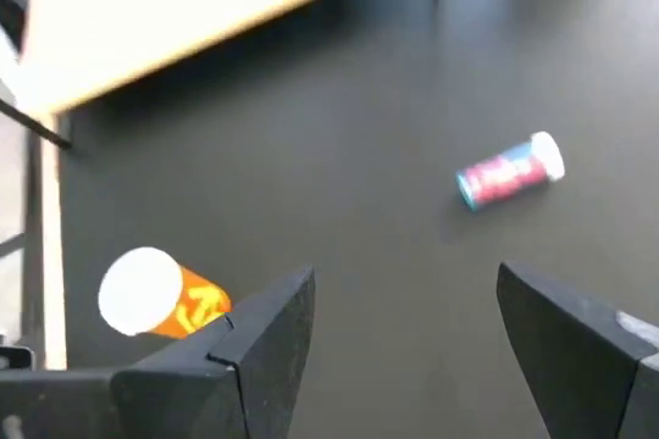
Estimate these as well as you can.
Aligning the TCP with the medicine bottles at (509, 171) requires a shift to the right.
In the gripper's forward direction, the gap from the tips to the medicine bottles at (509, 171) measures 15 cm.
